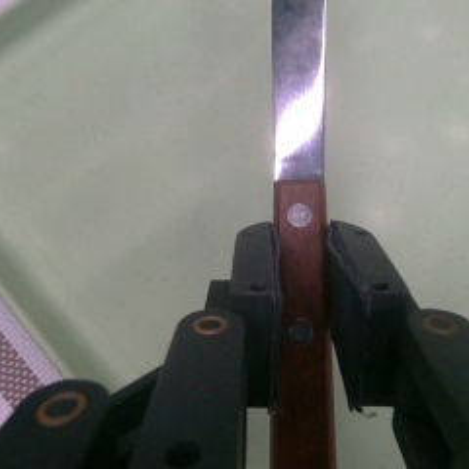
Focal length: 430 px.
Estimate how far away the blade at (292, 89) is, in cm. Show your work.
True span ~ 1.1 cm
Endpoints: (274, 89), (323, 89)
Apparent span = 323 - 274 = 49 px
Distance = focal length * true span / apparent span = 430 * 1.1 / 49 = 9.7 cm
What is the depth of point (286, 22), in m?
0.097
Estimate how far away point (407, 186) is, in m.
0.149
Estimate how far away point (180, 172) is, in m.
0.150
